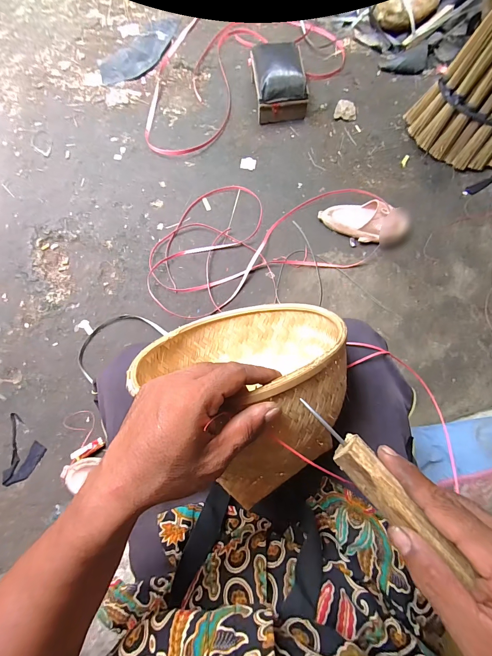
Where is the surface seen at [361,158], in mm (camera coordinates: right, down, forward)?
(405, -595, 1060)

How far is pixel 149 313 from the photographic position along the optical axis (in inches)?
36.37

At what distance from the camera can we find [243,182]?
103.8 cm

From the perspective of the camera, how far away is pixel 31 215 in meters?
1.033

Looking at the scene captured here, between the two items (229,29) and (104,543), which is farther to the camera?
(229,29)

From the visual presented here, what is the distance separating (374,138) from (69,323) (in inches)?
47.18

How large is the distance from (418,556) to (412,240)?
0.963 meters

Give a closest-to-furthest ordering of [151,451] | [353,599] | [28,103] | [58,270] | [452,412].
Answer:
[151,451] < [353,599] < [452,412] < [58,270] < [28,103]

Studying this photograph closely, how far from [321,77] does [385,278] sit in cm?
82.4

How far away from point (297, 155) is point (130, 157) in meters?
0.599

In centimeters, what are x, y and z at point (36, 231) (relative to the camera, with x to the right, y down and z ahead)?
(-70.8, -32.8, 102.1)

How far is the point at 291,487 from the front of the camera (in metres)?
0.421

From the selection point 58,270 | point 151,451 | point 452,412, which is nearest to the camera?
point 151,451

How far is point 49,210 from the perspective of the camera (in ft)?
3.400

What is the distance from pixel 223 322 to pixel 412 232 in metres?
0.782

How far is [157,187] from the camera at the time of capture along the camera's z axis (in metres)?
1.047

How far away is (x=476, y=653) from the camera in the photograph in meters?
0.170

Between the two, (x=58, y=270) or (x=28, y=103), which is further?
(x=28, y=103)

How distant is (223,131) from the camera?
1.095 m

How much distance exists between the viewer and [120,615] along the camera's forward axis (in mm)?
382

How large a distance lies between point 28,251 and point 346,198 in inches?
41.63

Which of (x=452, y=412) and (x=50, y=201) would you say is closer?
(x=452, y=412)

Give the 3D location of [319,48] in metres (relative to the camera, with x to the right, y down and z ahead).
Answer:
(0.280, -1.071, 1.156)
